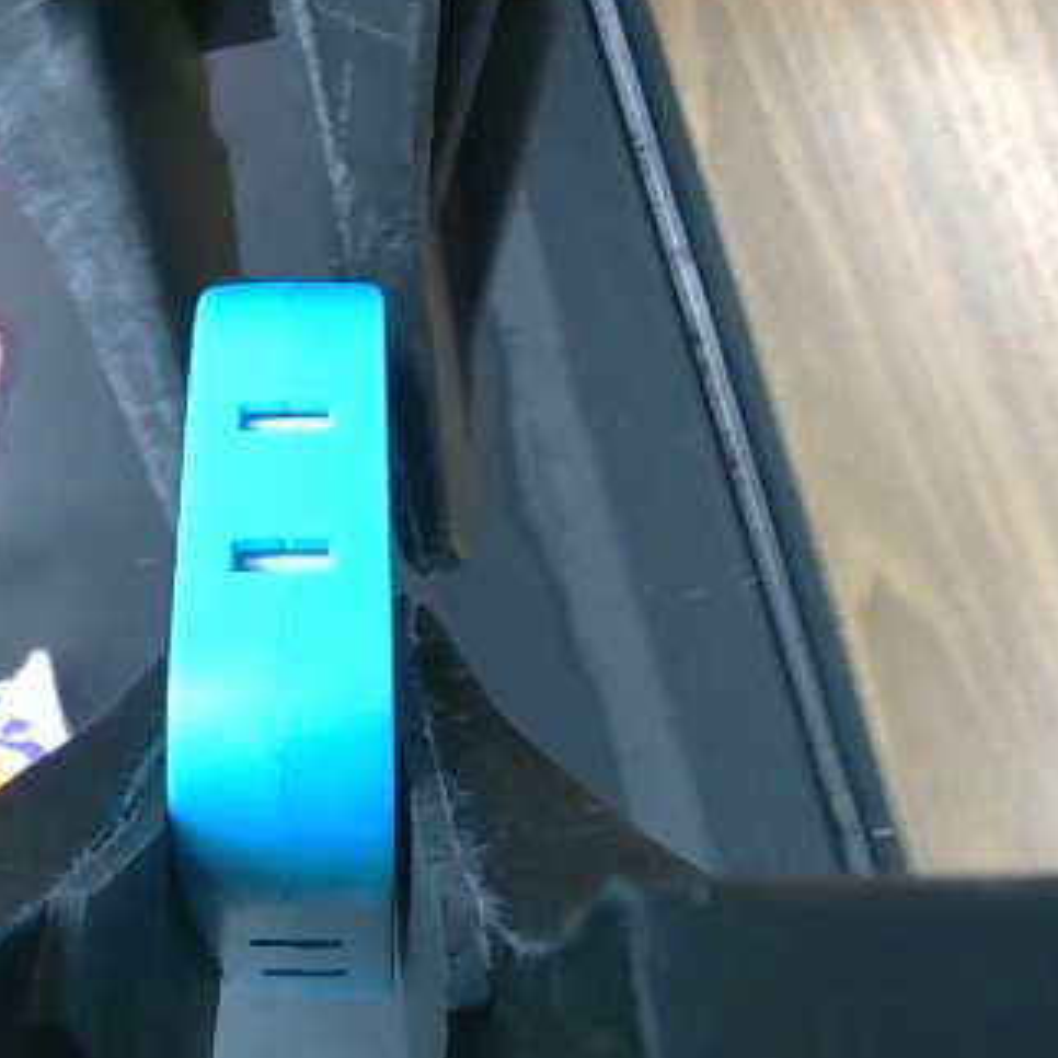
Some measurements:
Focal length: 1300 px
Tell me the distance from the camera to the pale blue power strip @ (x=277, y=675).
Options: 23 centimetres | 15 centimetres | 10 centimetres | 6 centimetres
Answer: 10 centimetres
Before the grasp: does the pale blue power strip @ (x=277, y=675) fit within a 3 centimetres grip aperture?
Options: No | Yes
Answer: Yes
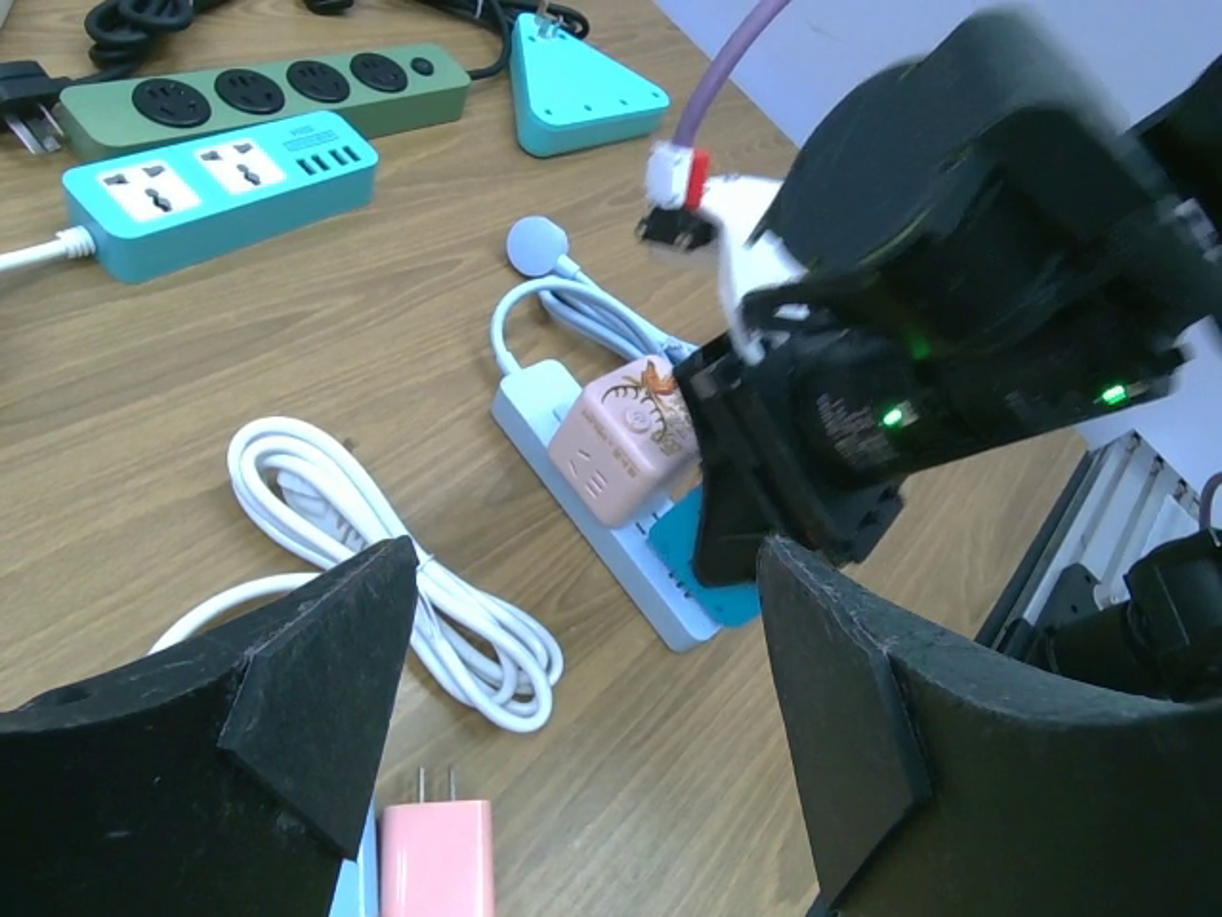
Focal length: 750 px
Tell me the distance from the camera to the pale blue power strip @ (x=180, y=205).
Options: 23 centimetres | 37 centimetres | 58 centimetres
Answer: 37 centimetres
